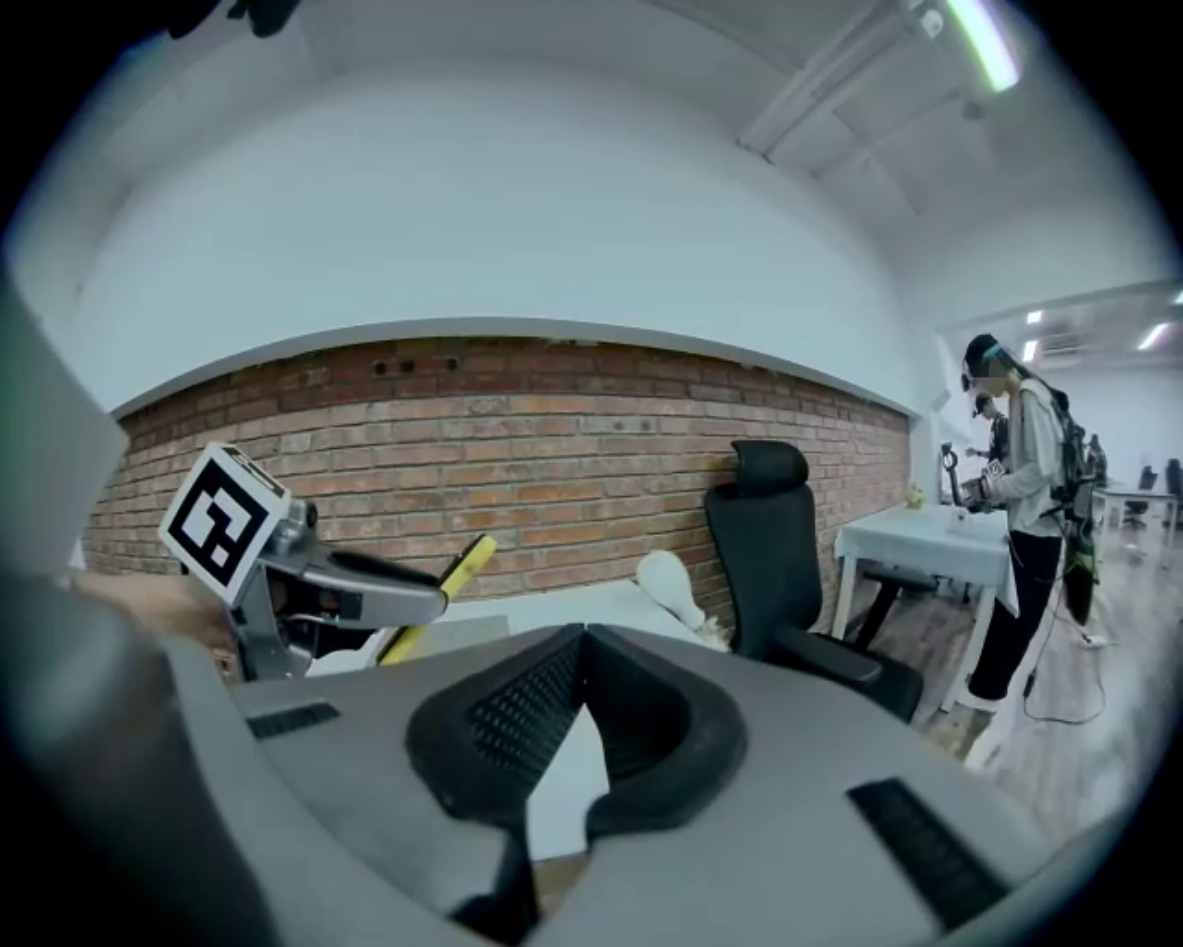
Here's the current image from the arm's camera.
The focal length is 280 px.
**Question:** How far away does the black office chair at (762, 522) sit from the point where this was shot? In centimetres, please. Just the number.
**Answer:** 75.0

